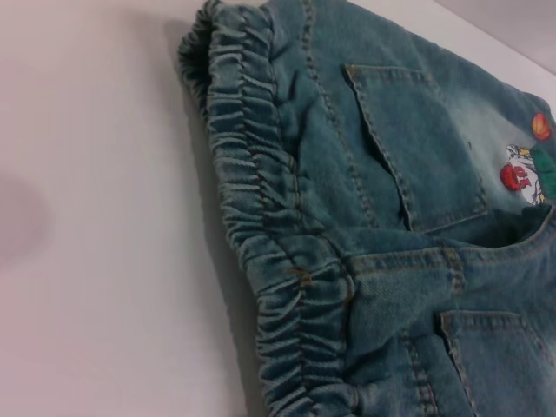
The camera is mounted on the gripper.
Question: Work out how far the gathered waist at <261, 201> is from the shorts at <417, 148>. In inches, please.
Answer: Close to 7.4 in.

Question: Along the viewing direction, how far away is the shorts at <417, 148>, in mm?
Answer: 411 mm from the camera.

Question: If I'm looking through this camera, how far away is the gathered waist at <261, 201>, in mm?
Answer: Roughly 273 mm.

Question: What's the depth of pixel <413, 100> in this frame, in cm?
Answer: Its depth is about 43.5 cm.

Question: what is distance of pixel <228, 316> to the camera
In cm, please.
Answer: It's 26.1 cm away.

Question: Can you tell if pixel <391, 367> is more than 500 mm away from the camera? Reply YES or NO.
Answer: NO.

